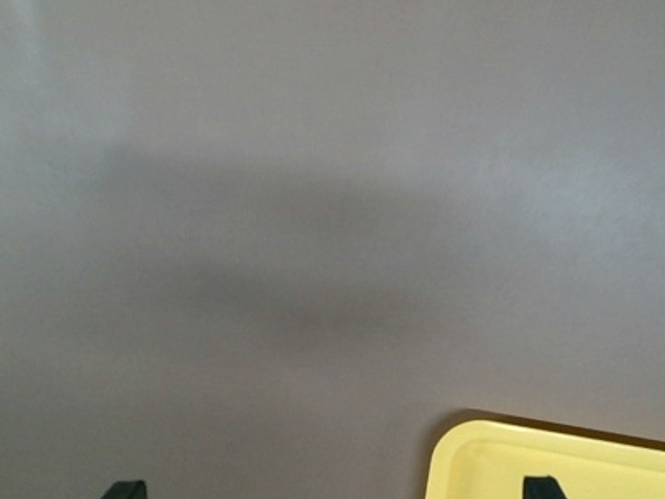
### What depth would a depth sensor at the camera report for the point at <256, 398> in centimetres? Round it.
50

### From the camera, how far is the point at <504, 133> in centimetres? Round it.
45

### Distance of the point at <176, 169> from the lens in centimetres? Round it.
50

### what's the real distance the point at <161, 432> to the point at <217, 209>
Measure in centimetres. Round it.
19

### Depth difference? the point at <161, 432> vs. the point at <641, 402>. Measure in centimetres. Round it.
8

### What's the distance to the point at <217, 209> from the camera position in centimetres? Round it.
50

